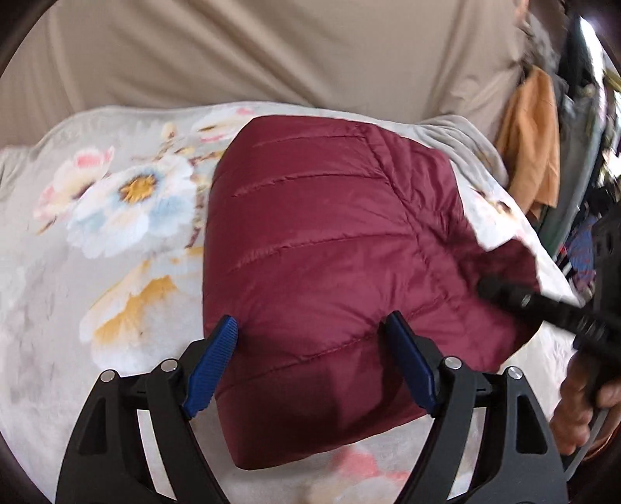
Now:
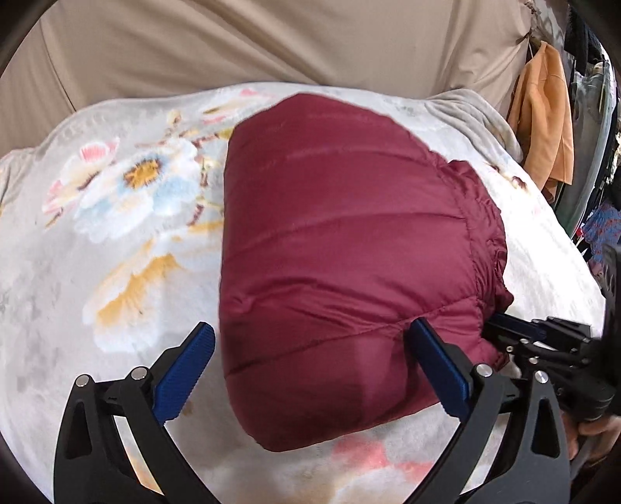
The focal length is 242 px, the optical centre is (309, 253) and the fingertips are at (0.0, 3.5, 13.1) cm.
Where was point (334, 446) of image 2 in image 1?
[331, 459]
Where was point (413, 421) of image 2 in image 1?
[401, 434]
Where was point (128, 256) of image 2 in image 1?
[124, 275]
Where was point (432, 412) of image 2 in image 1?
[419, 425]
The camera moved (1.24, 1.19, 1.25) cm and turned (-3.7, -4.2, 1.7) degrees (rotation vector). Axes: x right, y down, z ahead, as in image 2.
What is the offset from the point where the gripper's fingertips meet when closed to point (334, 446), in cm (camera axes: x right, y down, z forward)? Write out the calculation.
Match in image 1: (331, 459)
Lens distortion: too large to triangulate
Estimated depth ≈ 11.4 cm
Right of the camera ≈ 1.6 cm
Down from the camera ≈ 12.1 cm
From the fingertips = (right, down, depth) - fingertips = (1.6, 12.1, 11.4) - (0.0, 3.5, 13.1) = (1.6, 8.6, -1.7) cm
Between the fingers? no
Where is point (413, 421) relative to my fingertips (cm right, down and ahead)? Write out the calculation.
Match in image 1: (401, 434)
Lens distortion: too large to triangulate
Estimated depth ≈ 12.5 cm
Right of the camera ≈ 7.2 cm
Down from the camera ≈ 11.6 cm
From the fingertips = (right, down, depth) - fingertips = (7.2, 11.6, 12.5) - (0.0, 3.5, 13.1) = (7.2, 8.1, -0.6) cm
Between the fingers? no
